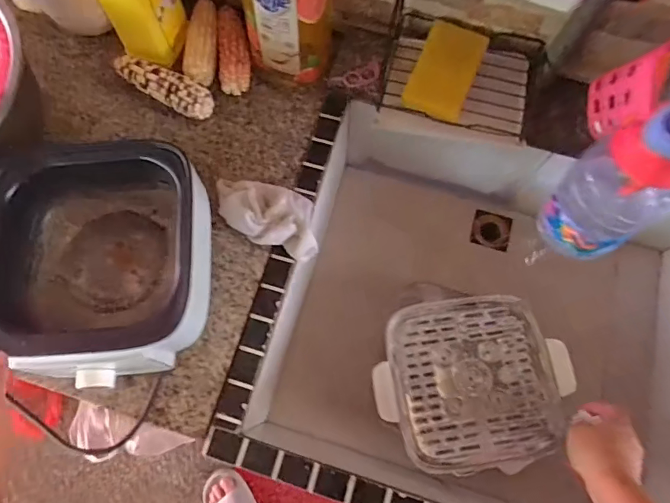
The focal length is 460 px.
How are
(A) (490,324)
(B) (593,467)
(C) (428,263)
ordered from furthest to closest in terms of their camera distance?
(C) (428,263) → (A) (490,324) → (B) (593,467)

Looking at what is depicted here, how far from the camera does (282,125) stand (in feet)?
2.130

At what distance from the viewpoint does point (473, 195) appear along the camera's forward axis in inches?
32.80

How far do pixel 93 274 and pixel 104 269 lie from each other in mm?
13

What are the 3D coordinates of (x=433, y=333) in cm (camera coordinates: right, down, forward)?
(14.0, 11.8, 66.6)

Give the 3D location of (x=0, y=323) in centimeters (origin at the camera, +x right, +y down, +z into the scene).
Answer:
(-34.4, 7.3, 45.6)

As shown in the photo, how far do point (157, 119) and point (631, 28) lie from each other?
2.090ft

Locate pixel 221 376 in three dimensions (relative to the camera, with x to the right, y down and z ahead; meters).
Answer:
(-0.135, 0.148, 0.538)

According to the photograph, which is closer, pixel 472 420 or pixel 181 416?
pixel 181 416

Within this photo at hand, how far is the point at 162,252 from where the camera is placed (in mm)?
541

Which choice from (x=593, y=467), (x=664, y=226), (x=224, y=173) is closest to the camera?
(x=593, y=467)

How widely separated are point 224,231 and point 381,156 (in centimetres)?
38.3

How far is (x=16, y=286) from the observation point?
0.488m

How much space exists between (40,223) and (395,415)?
50.9 cm

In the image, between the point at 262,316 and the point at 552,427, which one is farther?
the point at 552,427

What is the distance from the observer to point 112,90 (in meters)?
0.665

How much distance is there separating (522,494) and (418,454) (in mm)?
259

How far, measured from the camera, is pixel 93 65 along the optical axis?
676 mm

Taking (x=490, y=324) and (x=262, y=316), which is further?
(x=490, y=324)

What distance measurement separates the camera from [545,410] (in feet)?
2.173

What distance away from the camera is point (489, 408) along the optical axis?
65.2 cm

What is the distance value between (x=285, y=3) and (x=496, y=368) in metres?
0.558

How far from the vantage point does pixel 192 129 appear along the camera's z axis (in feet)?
2.113
